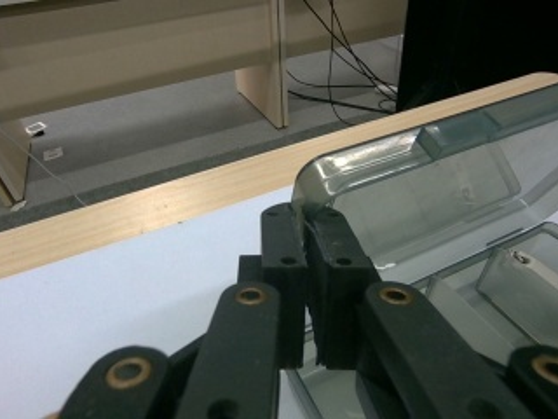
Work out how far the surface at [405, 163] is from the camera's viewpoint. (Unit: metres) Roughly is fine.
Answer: 0.11 metres
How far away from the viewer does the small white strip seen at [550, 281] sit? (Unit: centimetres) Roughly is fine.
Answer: 21 centimetres
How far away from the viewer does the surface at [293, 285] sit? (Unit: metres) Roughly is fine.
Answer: 0.08 metres
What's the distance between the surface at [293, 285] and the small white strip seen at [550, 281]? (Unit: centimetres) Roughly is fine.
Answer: 20 centimetres
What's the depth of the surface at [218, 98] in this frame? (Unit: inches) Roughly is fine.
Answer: 86 inches
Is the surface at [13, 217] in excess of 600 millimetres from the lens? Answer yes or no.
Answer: yes
